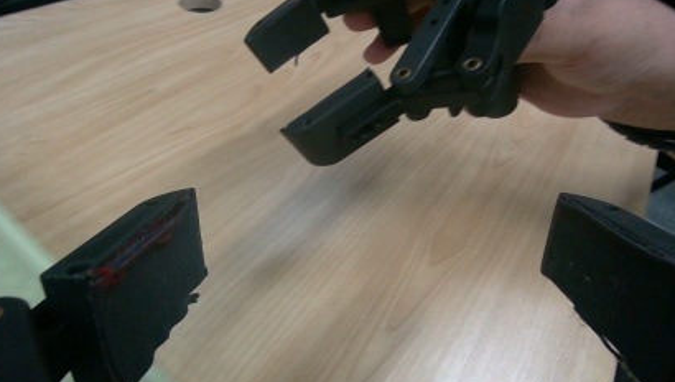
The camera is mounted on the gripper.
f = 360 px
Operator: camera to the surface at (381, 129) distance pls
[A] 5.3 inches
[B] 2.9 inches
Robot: [A]
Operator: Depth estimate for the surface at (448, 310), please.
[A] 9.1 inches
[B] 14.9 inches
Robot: [A]
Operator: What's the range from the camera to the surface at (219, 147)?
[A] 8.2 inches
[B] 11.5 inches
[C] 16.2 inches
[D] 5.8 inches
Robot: [B]
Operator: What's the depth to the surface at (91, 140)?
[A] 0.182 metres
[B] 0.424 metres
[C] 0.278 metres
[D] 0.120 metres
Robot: [C]
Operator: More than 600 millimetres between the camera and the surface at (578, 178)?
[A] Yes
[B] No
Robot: [B]
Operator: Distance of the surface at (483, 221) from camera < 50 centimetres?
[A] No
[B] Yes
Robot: [B]
